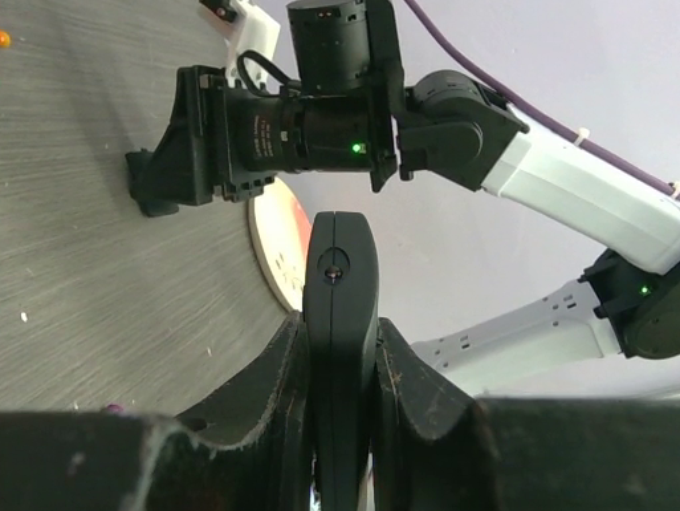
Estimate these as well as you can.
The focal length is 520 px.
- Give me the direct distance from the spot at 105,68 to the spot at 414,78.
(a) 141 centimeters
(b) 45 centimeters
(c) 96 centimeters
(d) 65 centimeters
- b
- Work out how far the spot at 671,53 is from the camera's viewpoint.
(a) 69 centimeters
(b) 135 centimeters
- a
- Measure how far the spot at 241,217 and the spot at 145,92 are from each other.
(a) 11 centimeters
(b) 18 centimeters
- b
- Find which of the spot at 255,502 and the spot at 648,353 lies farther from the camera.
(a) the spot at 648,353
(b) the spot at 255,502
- a
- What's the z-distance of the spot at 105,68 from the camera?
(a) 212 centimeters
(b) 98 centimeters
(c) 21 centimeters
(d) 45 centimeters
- d
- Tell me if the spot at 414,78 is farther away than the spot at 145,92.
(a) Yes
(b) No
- a
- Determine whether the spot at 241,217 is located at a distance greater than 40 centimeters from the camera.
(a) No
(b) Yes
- b
